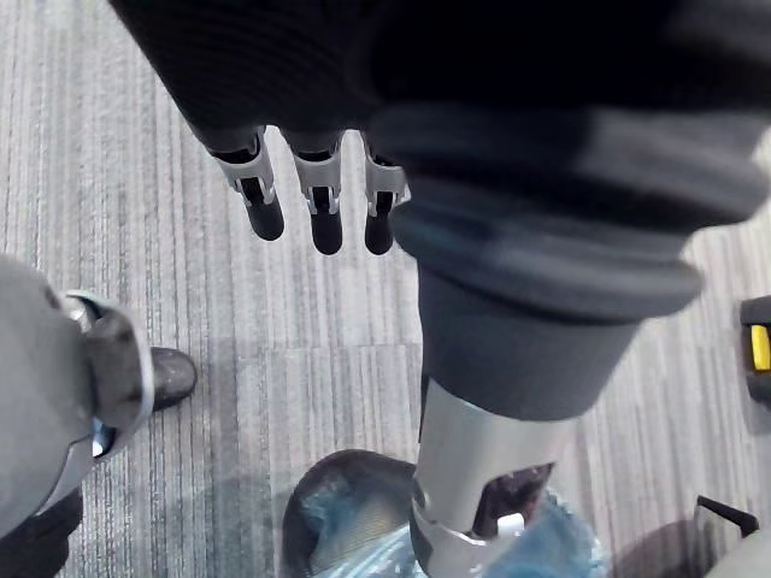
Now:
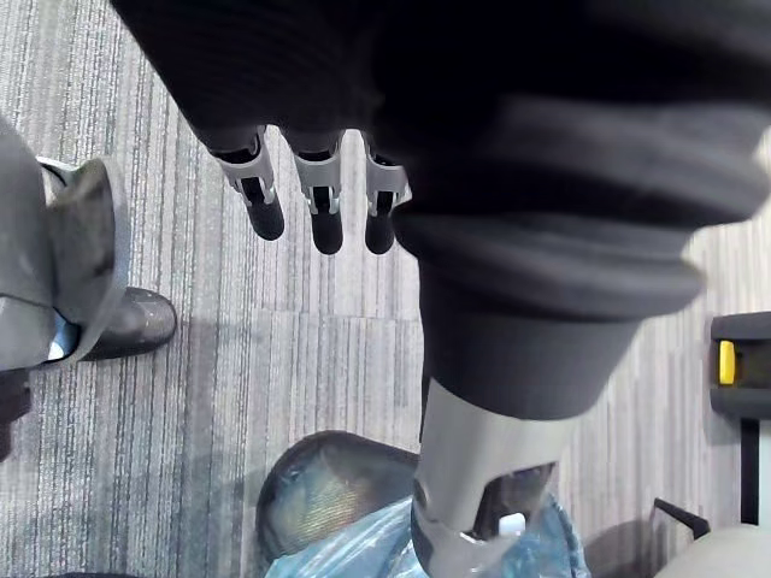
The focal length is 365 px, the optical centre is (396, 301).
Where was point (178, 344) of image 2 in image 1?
[200, 392]
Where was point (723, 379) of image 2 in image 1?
[759, 365]
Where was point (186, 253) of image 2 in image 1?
[200, 306]
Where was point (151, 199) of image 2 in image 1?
[164, 260]
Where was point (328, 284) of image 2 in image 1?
[336, 318]
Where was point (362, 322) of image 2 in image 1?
[372, 350]
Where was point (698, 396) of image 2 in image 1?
[733, 386]
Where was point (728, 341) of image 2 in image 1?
[759, 325]
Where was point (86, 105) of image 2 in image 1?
[98, 182]
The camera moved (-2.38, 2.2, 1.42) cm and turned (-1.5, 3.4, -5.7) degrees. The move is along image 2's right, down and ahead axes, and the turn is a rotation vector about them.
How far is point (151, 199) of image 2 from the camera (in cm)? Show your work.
Same point in image 1: (164, 260)
Lens distortion: small
Corrected for the turn = (164, 260) rotated by (1.5, -3.4, 5.7) degrees = (137, 223)
Parallax in y = 223 - 199 = 24 px
Pixels from centre = 223 - 301 = -78 px
Depth = (focal length * move down - pixels from centre * move ahead) / parallax = (365 * 2.2 - (-78) * 1.42) / 24 = (803 - (-110.76)) / 24 = 913.76 / 24 = 38.1 cm
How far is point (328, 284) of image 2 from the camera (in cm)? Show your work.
Same point in image 1: (336, 318)
Lens distortion: small
Corrected for the turn = (336, 318) rotated by (1.5, -3.4, 5.7) degrees = (313, 301)
Parallax in y = 301 - 284 = 17 px
Pixels from centre = 301 - 301 = 0 px
Depth = (focal length * move down - pixels from centre * move ahead) / parallax = (365 * 2.2 - 0 * 1.42) / 17 = (803 - 0) / 17 = 803 / 17 = 47.2 cm
